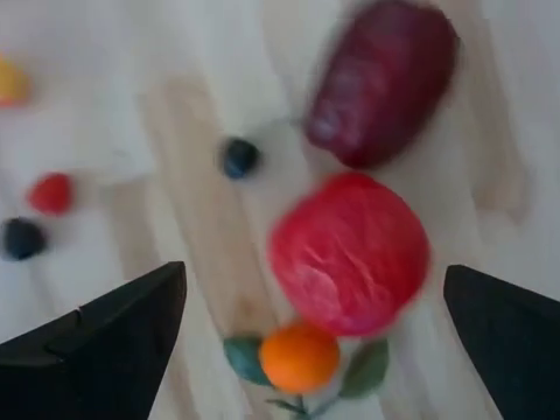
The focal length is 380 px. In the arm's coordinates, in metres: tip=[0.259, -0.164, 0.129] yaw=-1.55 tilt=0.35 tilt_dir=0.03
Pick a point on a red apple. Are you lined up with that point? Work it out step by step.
Red apple: at (350, 251)
Where the gripper would land: (306, 257)
Gap right in the picture: about 0.018 m
Gap up in the picture: about 0.004 m
Picture right, in the arm's axes = (cos(yaw), sin(yaw)) = (cos(-1.55), sin(-1.55)) = (0.021, -1.000)
Picture up, in the arm's axes = (-sin(yaw), cos(yaw)) = (1.000, 0.021)
Move = gap right * picture right + gap up * picture up = 0.018 * (0.021, -1.000) + 0.004 * (1.000, 0.021) = (0.004, -0.018) m
Goal = tip + move = (0.259, -0.164) + (0.004, -0.018) = (0.263, -0.182) m
Distance to move = sqrt(0.004^2 + (-0.018)^2) = 0.018 m
Lined up (within 0.02 m)? 0.018 < 0.02, so yes
